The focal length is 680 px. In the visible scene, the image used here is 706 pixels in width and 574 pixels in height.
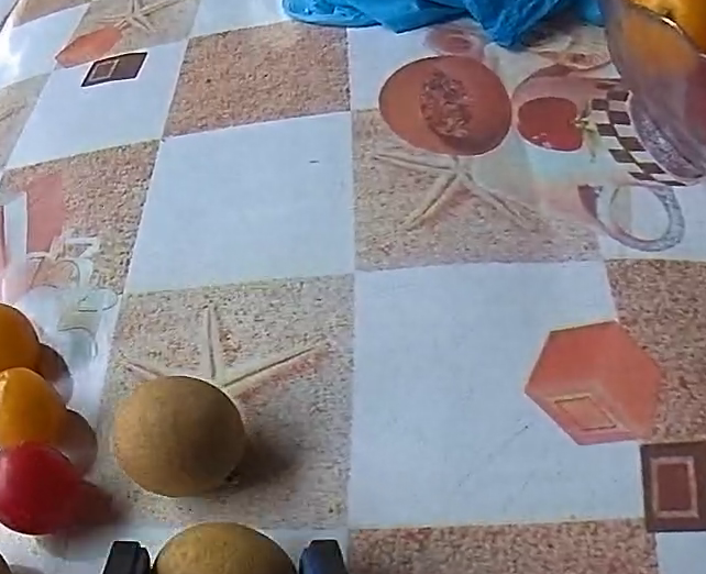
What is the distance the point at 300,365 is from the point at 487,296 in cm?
4.8

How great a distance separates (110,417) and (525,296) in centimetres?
10.5

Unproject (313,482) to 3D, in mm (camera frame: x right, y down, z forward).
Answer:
(-8, 41, 138)

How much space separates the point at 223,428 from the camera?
0.128 meters

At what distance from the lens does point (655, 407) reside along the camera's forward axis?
139mm

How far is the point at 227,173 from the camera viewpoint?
7.95 inches

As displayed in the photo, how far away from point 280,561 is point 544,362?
0.245ft

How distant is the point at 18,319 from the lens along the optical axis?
0.159 meters

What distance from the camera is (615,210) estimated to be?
6.86 inches

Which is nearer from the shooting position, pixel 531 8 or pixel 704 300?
pixel 704 300

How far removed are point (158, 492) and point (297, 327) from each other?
54 millimetres

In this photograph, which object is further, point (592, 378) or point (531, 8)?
point (531, 8)

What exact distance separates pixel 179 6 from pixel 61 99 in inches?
2.87

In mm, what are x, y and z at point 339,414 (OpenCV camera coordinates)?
(-3, 28, 147)

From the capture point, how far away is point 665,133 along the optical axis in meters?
0.174

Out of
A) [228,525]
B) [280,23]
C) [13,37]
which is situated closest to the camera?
[228,525]

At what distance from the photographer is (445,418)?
0.143m

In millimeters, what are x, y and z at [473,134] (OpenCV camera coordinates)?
(37, -46, 198)

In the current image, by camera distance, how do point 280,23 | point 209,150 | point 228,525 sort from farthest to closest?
1. point 280,23
2. point 209,150
3. point 228,525

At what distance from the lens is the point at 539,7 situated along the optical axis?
22.2 centimetres

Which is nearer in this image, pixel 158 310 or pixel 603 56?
pixel 158 310

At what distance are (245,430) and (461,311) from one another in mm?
58

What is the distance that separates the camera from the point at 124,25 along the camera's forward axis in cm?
28.0
